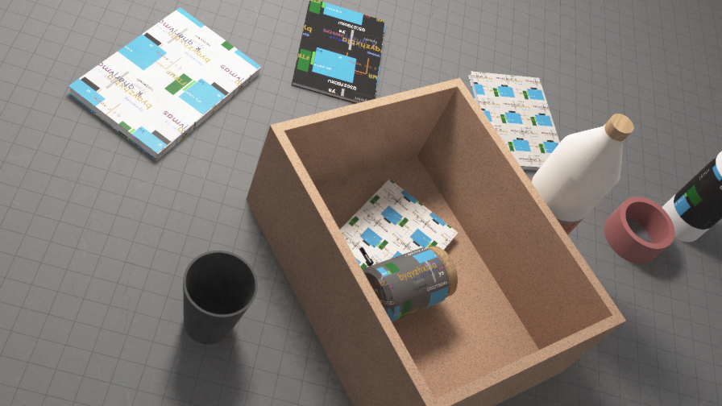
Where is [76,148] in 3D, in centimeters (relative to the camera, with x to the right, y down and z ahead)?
(-38.5, -7.4, 114.1)

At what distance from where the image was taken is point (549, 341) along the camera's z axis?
1.152m

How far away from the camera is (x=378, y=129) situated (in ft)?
3.818

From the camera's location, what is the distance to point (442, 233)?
4.001ft

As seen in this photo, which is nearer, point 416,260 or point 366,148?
point 416,260

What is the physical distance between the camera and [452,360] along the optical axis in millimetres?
1126

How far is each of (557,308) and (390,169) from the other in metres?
0.328

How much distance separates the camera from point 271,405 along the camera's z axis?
3.358 feet

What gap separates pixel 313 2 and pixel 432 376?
668 millimetres

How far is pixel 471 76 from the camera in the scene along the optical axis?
1431 millimetres

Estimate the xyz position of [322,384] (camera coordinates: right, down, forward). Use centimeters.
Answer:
(-4.8, 22.8, 105.8)

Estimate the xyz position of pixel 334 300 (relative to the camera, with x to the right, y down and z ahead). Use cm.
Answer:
(-3.2, 11.7, 101.7)

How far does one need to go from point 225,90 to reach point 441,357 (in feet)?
1.639

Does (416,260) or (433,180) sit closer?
(416,260)

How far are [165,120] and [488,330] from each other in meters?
0.540

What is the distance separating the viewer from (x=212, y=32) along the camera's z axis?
4.272 ft

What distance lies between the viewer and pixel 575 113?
57.76 inches

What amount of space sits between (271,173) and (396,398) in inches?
12.90

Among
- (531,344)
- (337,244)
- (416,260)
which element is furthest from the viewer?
(531,344)

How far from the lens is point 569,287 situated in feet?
3.565

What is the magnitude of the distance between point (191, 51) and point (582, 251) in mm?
671

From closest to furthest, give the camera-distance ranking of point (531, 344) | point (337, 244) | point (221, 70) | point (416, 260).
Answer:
point (337, 244), point (416, 260), point (531, 344), point (221, 70)
